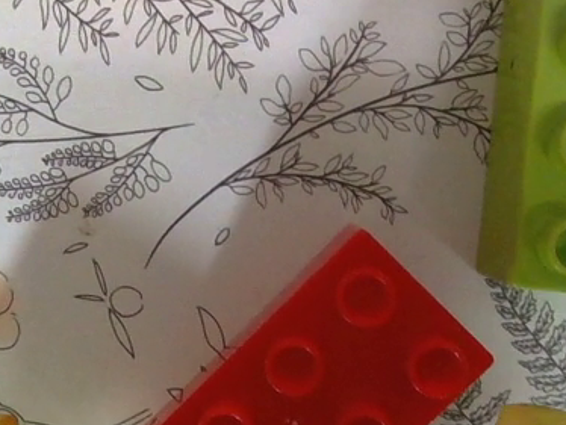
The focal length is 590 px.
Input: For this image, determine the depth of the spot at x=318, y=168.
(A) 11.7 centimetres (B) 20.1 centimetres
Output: A
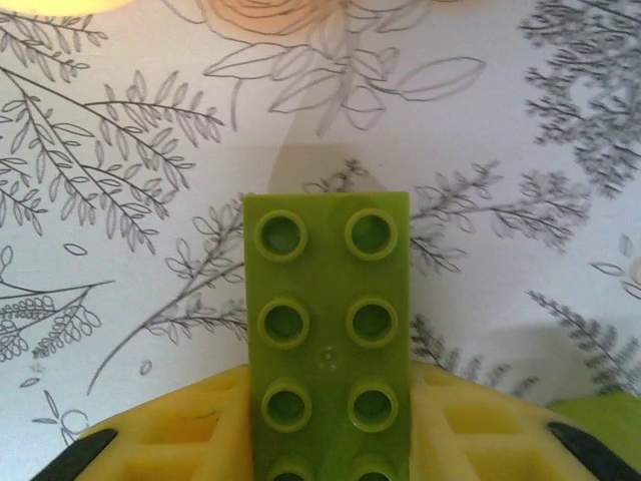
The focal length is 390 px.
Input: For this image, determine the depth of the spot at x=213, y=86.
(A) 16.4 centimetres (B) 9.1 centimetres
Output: B
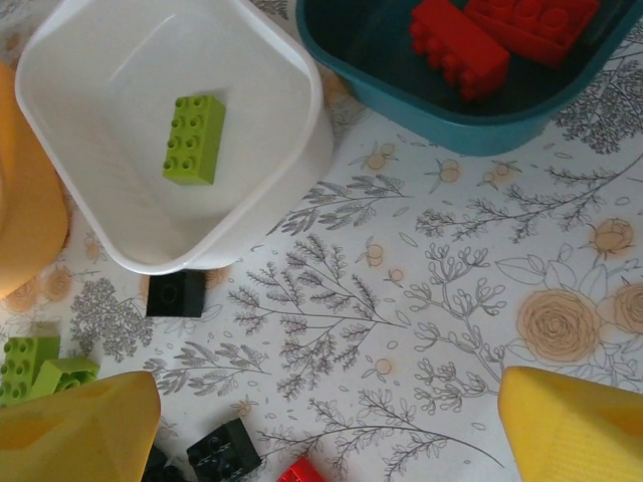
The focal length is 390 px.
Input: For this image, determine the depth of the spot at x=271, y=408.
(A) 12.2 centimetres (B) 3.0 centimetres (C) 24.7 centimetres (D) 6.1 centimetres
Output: C
